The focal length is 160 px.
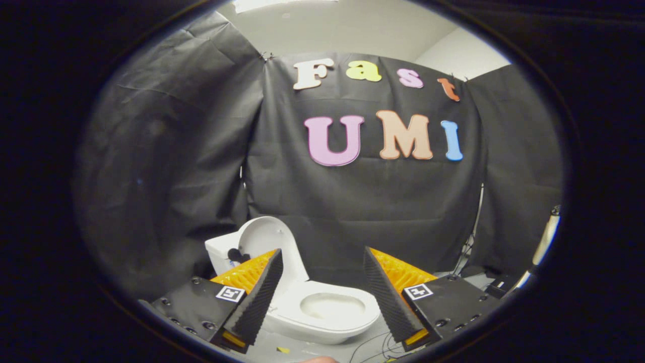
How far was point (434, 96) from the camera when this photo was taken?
74.3 centimetres

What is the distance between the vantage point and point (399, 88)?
0.768 metres

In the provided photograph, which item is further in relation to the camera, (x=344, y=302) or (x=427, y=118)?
(x=427, y=118)

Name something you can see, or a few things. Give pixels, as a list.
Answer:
- small square black-and-white marker (230, 293)
- small white toilet (322, 315)
- toilet lid (270, 237)
- white tank (219, 252)

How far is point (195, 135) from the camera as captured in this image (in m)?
0.583

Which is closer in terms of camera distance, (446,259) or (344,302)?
(344,302)

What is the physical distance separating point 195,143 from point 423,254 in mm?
1381

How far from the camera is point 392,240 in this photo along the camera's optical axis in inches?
29.96

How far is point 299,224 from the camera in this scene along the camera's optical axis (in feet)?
2.707

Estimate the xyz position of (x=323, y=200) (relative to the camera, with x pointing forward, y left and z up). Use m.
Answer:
(0.798, 0.020, -0.071)

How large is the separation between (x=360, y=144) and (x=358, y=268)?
28.90 inches

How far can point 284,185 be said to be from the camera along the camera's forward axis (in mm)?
846

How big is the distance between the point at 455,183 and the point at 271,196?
1.048m

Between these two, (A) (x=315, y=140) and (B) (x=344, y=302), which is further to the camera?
(A) (x=315, y=140)

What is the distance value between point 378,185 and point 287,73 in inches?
39.56

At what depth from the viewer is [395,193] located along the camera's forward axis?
0.772 meters

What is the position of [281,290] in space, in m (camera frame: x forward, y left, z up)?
(0.575, 0.202, -0.515)

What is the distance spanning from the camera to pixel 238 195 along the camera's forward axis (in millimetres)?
820
